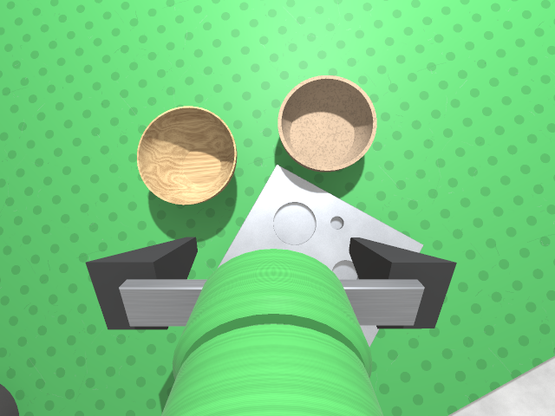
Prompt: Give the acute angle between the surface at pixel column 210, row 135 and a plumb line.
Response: ~43 degrees

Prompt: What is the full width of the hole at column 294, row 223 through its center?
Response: ~1.7 inches

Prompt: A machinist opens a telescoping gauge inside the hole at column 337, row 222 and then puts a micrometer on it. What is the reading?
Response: ~0.5 inches

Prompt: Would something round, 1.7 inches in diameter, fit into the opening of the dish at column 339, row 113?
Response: yes

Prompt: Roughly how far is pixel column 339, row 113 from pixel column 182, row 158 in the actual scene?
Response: ~6.7 inches

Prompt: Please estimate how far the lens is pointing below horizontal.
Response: ~86 degrees

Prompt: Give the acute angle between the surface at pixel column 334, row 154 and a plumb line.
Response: ~90 degrees

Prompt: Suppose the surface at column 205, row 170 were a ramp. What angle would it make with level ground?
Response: ~0 degrees

